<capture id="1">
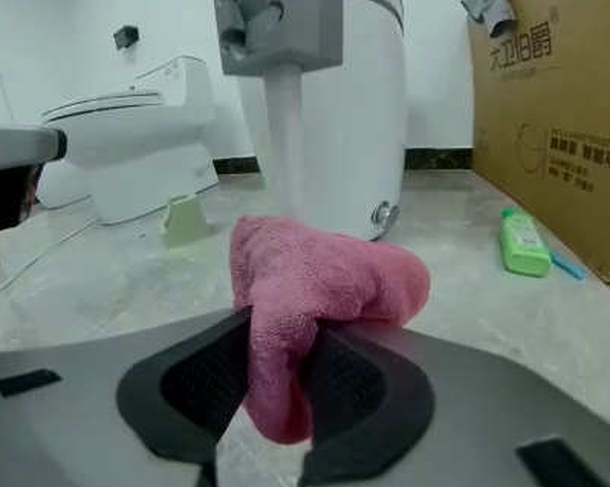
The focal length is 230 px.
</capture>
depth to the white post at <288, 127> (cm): 12.5
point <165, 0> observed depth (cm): 75.9
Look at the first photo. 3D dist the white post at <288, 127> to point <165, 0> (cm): 169.4
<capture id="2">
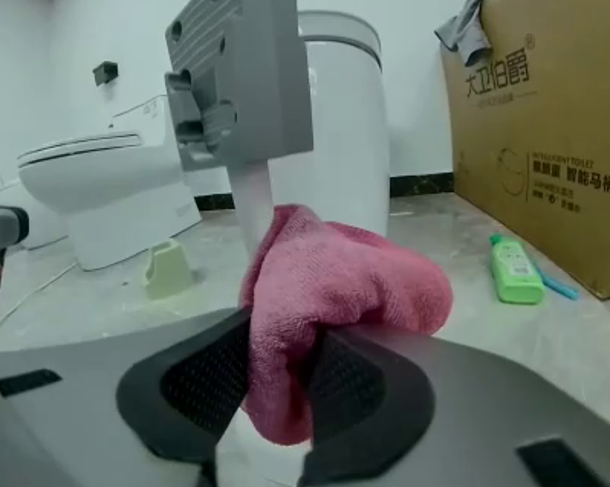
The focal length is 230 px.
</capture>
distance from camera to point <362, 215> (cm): 38.1
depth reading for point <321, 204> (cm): 34.0
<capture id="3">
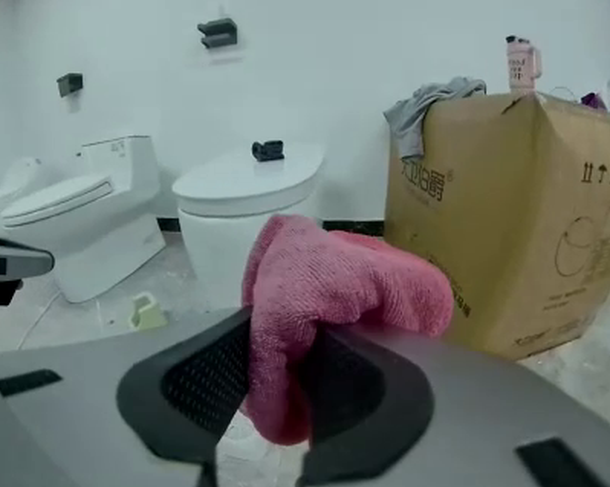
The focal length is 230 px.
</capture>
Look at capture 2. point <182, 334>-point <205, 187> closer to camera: point <182, 334>
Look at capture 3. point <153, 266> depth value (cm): 99.3
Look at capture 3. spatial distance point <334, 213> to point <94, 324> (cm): 117.9
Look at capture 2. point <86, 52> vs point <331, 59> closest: point <331, 59>
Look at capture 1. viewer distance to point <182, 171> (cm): 89.2
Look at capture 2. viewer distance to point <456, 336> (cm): 32.2
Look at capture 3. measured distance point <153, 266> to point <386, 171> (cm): 123.5
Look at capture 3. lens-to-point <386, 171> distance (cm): 109.6
